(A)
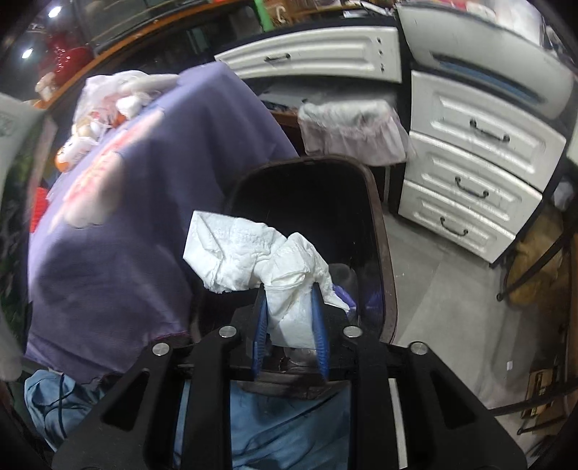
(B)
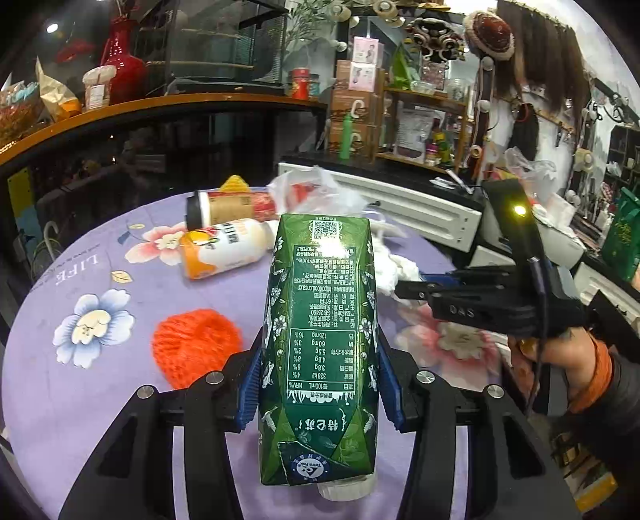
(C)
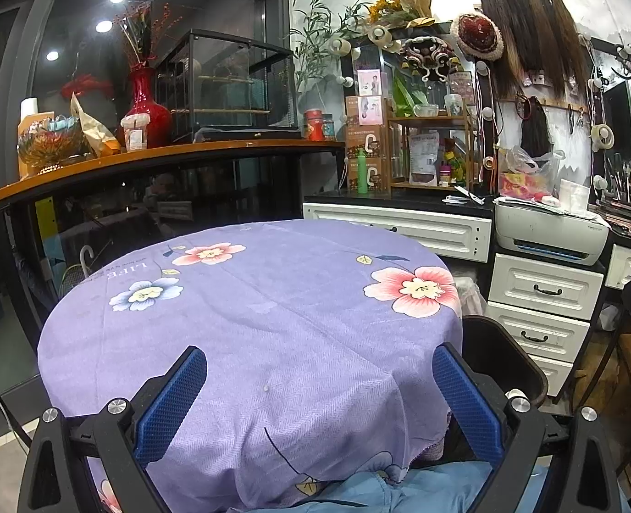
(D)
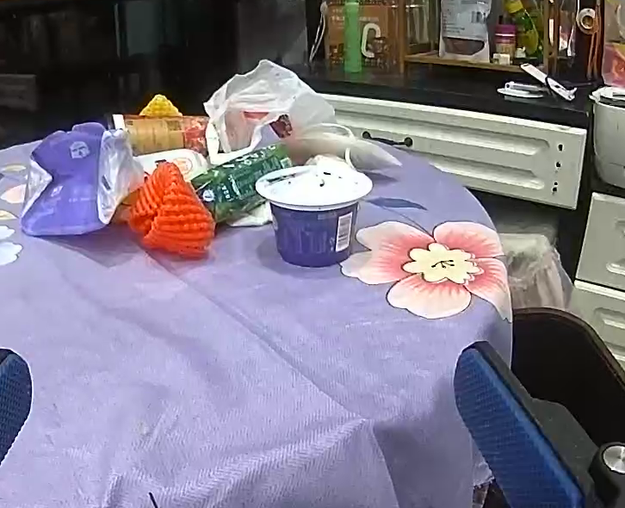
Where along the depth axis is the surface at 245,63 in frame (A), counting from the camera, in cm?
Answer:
~65 cm
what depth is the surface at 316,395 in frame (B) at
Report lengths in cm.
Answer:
~8 cm
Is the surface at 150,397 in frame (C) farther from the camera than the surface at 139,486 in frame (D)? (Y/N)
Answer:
N
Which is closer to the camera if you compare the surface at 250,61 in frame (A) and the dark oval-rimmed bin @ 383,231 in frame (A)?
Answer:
the dark oval-rimmed bin @ 383,231 in frame (A)
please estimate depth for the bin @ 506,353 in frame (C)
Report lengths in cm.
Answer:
~47 cm
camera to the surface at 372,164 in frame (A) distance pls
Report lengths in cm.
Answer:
~63 cm
